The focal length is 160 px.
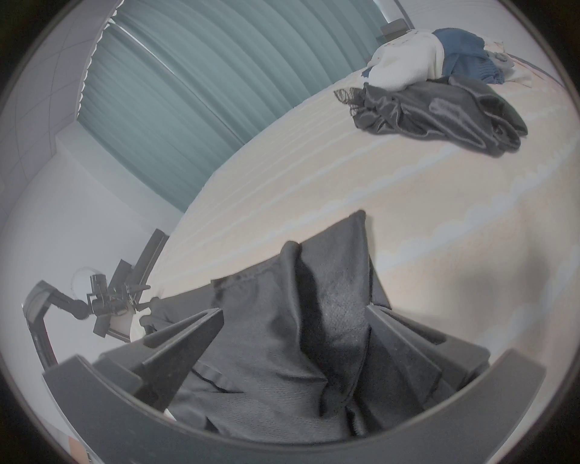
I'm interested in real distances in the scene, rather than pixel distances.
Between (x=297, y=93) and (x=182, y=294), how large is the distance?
1551 millimetres

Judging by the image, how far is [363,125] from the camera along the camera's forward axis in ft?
0.65

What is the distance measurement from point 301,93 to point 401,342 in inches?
62.48

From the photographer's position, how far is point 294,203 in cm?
21.2

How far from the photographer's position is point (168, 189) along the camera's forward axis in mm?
1861

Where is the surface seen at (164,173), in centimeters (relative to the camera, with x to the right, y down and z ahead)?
(-165.7, -77.0, 165.6)

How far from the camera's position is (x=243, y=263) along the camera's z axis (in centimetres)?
20.8

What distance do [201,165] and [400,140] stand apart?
2006 millimetres

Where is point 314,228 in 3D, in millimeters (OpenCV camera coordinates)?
(26, -4, 164)

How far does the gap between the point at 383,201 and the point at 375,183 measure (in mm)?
28

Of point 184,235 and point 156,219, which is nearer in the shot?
point 184,235

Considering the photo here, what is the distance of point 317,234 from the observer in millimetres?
144

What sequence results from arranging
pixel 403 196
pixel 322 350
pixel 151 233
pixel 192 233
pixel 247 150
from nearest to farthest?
pixel 322 350, pixel 403 196, pixel 192 233, pixel 247 150, pixel 151 233

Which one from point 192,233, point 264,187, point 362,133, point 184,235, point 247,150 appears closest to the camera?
point 362,133

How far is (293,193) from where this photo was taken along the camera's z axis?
9.01 inches

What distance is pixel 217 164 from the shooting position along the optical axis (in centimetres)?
161.2

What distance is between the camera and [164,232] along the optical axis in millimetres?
1944

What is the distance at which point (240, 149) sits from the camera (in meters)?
1.12

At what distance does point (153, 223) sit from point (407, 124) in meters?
2.71

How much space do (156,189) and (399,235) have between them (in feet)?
9.07

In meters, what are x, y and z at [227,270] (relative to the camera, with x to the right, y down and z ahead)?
(-0.095, 0.057, 0.224)

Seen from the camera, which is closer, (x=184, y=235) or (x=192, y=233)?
(x=192, y=233)

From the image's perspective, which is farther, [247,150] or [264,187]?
[247,150]
